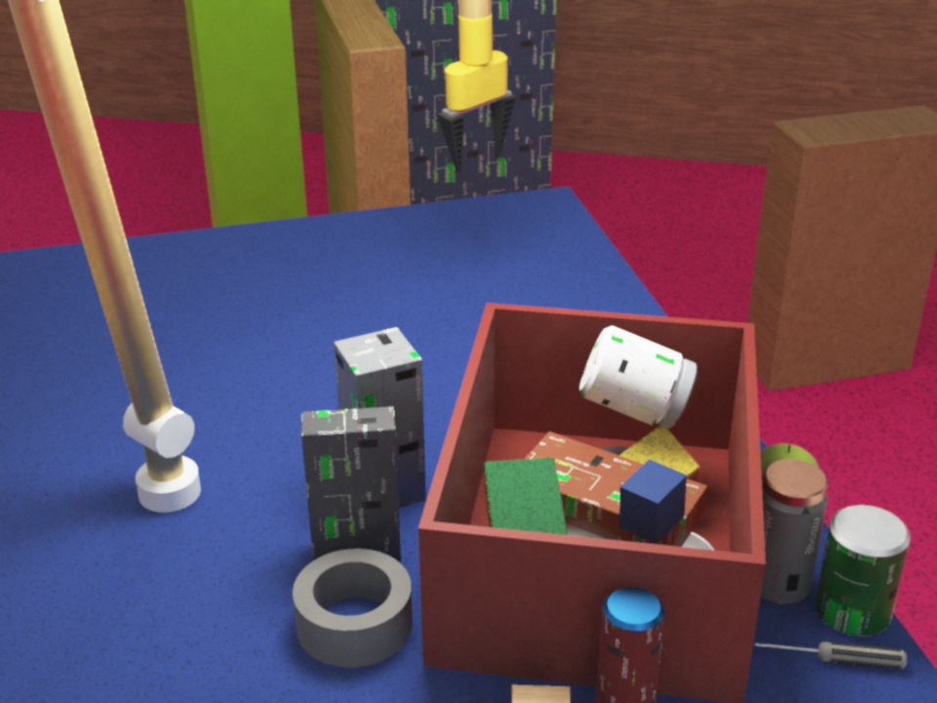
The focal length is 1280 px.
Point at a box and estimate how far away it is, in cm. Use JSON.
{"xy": [351, 480], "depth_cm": 127.4}
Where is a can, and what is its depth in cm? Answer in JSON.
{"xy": [862, 570], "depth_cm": 119.6}
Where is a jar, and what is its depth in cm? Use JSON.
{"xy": [792, 528], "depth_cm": 122.3}
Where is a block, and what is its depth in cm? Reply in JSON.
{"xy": [652, 501], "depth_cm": 117.1}
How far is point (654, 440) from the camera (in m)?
1.36
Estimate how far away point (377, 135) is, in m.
2.52
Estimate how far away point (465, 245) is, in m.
1.94
